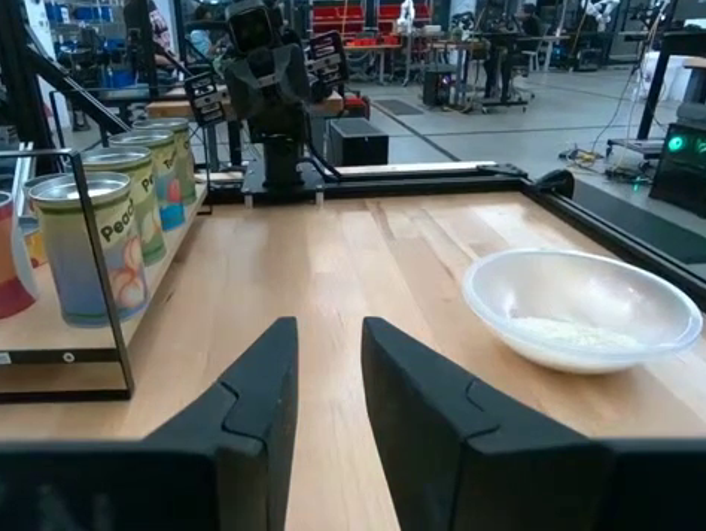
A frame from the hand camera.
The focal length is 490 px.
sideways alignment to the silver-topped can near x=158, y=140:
145 millimeters to the left
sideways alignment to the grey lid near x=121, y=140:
183 millimeters to the left
